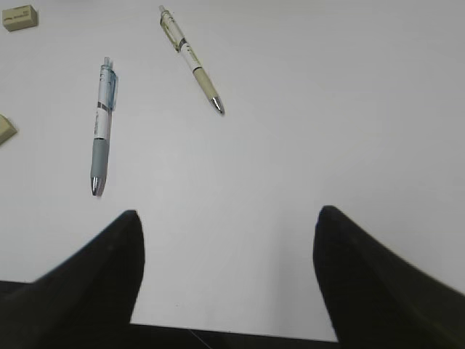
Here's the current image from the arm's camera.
Prompt: Which way does the eraser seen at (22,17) travel if it's shoved inward, toward the photo's middle, left or right?
Response: Right.

Prompt: Where would you grab the eraser, its left or right side, to pull it out toward the nearest side edge of the image?
Response: Left.

